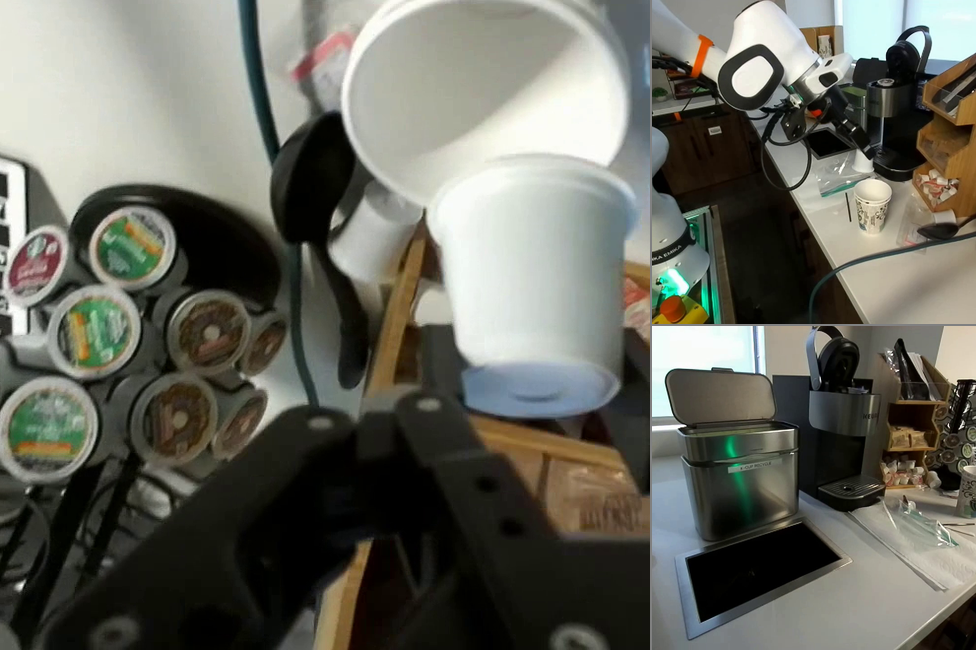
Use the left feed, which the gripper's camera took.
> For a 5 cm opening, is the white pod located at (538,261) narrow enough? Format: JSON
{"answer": true}
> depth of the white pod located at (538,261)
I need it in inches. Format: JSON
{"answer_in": 6}
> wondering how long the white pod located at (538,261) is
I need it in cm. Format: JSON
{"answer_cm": 6}
